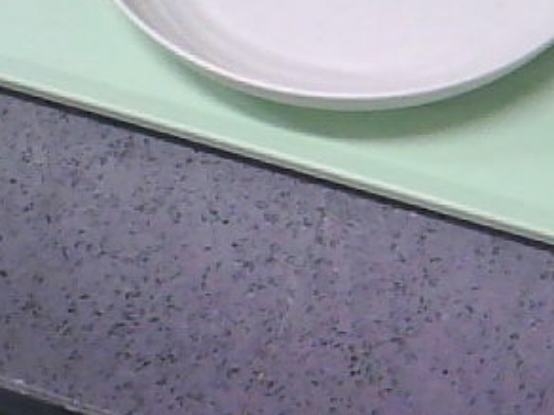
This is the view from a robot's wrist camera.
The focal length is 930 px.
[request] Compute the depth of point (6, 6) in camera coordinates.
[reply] 16.3in
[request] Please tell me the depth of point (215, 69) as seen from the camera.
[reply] 13.7in
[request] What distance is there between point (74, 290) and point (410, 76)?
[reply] 6.1in
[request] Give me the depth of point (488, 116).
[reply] 14.5in
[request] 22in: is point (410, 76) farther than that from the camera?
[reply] No
